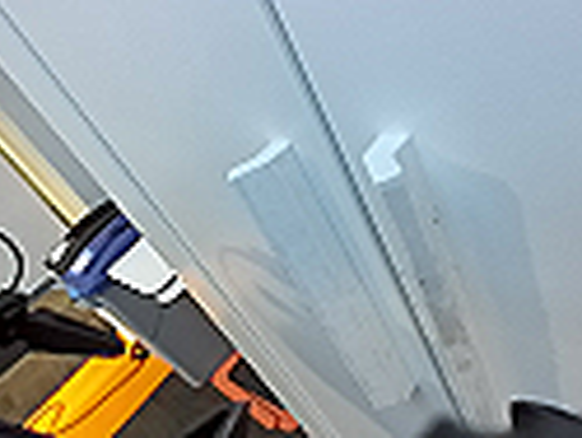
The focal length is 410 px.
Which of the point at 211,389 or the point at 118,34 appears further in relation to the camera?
the point at 211,389

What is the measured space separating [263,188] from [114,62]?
0.15m

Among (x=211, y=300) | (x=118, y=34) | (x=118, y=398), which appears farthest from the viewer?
(x=118, y=398)

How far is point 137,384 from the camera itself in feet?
5.91

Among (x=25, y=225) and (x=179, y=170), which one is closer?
(x=179, y=170)

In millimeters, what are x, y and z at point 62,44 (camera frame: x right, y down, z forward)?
(-168, -129, 310)

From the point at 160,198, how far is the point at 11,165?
1777 mm

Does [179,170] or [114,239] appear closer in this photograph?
[179,170]

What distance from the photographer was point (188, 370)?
1557 millimetres

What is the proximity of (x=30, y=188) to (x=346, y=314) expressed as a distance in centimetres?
200.5

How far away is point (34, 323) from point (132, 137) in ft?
0.51

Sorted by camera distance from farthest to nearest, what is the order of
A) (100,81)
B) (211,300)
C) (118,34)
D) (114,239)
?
1. (114,239)
2. (211,300)
3. (100,81)
4. (118,34)

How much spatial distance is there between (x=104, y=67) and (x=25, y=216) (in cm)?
188.5

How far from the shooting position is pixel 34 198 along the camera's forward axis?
1.87 metres

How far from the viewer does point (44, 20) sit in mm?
306

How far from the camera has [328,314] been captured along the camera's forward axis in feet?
0.79

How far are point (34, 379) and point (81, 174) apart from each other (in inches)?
48.56

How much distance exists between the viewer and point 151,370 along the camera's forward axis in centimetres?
183.1

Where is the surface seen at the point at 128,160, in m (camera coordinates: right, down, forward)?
(-0.149, -0.053, 0.382)

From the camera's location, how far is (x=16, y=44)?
0.36 metres

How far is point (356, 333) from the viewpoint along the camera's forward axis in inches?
9.69

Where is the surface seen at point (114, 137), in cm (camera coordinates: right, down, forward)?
(-15.4, -7.1, 36.6)

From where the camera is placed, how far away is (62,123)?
1.389 ft
